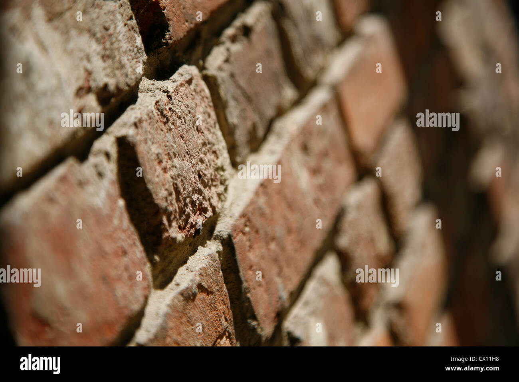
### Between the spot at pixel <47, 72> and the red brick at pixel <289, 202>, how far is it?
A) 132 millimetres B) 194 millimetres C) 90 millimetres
A

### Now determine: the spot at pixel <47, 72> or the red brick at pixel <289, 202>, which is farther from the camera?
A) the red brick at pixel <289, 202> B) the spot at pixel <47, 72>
A

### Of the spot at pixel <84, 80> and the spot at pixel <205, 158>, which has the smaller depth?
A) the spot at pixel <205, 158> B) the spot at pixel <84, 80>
B

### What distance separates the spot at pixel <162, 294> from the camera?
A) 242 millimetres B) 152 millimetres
A

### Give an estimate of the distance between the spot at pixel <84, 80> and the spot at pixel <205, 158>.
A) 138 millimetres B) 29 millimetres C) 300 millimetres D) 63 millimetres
D

